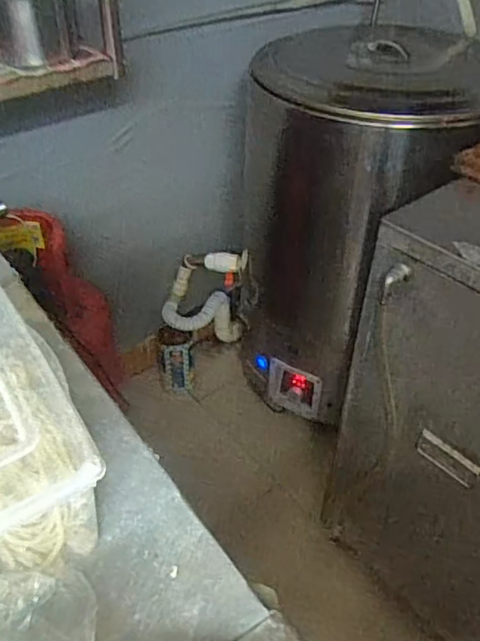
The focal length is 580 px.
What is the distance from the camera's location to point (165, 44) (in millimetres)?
1209

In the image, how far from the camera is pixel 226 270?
153.3 cm

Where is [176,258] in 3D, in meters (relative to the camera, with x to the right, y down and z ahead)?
(-0.164, -0.157, 1.487)

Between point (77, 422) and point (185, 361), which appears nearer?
point (77, 422)

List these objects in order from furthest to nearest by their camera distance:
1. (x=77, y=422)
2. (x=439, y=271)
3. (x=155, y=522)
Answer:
1. (x=439, y=271)
2. (x=155, y=522)
3. (x=77, y=422)

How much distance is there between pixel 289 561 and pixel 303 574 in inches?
1.59

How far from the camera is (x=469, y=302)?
0.73 meters

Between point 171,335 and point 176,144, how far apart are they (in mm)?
466

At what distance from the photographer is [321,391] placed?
1352mm

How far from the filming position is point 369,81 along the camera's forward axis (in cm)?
102.1

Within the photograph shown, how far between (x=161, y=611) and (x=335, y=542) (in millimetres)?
905

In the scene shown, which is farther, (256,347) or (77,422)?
(256,347)

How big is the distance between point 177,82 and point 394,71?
1.536ft

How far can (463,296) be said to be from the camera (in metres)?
0.74

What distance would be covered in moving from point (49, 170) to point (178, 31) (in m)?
0.39

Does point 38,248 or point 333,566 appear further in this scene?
point 333,566

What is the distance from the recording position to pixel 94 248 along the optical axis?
4.597 ft

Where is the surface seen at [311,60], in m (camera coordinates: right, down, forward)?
(0.152, -0.558, 1.277)

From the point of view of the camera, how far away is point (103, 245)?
1.40m

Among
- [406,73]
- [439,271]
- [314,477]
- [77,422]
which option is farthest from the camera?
[314,477]

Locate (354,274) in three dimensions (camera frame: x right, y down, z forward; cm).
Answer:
(22.3, -8.8, 115.3)

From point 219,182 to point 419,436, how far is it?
0.79m

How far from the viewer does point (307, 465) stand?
55.56 inches
